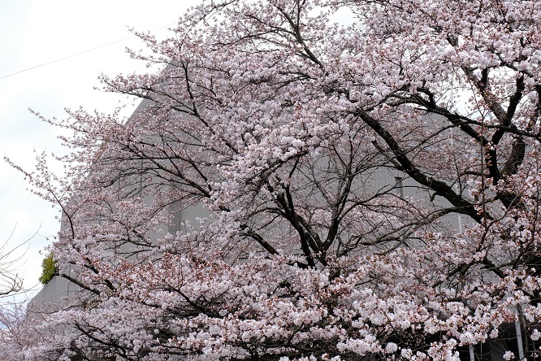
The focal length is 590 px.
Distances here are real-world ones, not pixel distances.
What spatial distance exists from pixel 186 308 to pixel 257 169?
2667mm

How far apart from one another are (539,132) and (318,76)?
3142 millimetres

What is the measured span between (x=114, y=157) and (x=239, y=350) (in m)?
5.40

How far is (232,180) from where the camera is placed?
7.98m

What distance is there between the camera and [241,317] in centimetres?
819

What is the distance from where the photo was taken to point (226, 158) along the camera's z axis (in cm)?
1043

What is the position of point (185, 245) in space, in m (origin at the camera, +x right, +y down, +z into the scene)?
(-1.54, 1.19, 10.77)

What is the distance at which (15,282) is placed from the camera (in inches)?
535

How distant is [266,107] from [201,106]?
6.63ft

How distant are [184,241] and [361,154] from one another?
401 centimetres

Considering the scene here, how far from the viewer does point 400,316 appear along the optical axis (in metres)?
5.84

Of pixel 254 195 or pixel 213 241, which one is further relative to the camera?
pixel 213 241

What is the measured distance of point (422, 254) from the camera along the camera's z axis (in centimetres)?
782

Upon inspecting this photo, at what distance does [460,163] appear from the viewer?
1065 centimetres

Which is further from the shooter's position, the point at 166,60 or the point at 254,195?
the point at 166,60

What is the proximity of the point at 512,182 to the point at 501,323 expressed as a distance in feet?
6.63

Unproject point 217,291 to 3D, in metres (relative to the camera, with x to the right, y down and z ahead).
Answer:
(-0.73, 1.53, 8.11)

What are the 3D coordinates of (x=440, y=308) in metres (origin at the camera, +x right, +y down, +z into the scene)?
(1.75, 1.32, 5.93)

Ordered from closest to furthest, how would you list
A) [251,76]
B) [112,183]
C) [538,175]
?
[538,175]
[251,76]
[112,183]

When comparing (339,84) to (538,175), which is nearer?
(538,175)

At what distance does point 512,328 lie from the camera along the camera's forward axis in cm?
1650

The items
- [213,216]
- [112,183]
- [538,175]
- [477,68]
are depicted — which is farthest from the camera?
[213,216]

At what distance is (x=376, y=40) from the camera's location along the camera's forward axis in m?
9.62
